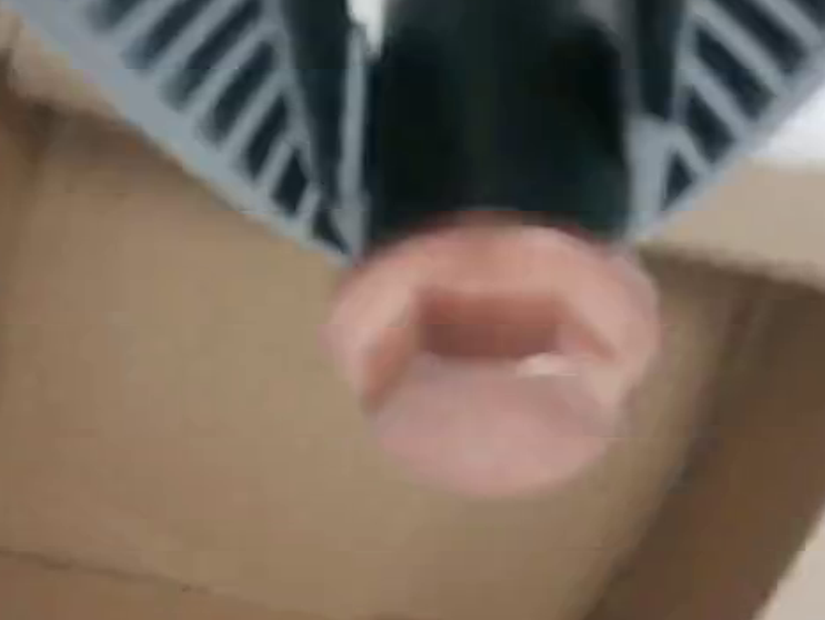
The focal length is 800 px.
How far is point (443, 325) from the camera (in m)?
0.10
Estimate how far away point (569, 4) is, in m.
0.12
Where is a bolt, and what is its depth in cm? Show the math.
Position in the image: (489, 355)
Edges: (372, 421), (644, 274)
Span in the image = √((644 − 372)² + (421 − 274)²) = 309 px
True span ≈ 4.1 cm
Distance = focal length × true span ÷ span in the image = 800 × 4.1 ÷ 309 = 10.6 cm
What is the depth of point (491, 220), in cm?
10.1
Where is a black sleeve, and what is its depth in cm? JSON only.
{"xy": [500, 116], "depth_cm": 10.9}
